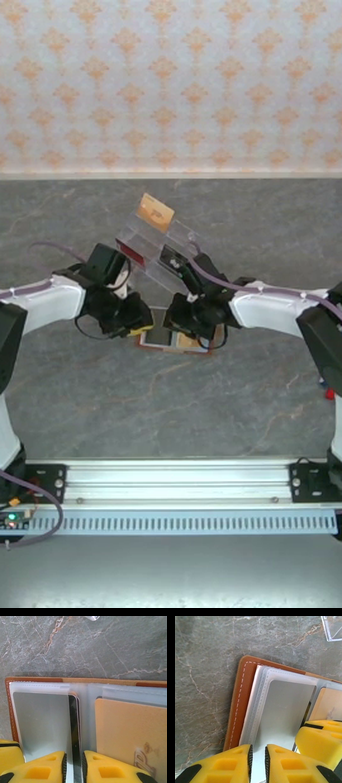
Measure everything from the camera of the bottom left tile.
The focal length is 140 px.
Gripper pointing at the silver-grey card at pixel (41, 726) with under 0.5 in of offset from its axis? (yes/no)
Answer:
no
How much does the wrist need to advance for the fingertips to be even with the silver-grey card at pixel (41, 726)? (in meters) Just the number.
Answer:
0.015
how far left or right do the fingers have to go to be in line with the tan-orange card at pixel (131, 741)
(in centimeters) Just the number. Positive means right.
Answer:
+2.8
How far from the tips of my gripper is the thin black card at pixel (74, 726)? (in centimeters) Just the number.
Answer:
2.2
